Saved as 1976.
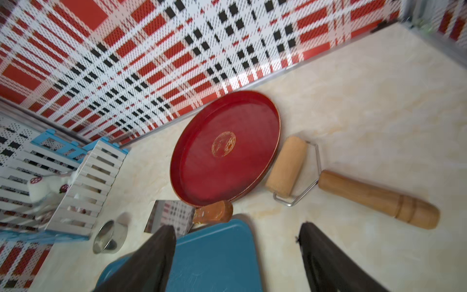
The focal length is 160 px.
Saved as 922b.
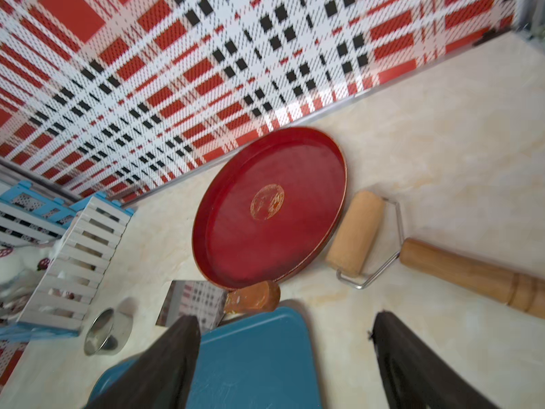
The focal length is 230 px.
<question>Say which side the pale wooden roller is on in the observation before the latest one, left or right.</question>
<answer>right</answer>
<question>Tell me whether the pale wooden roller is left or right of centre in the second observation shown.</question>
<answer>right</answer>
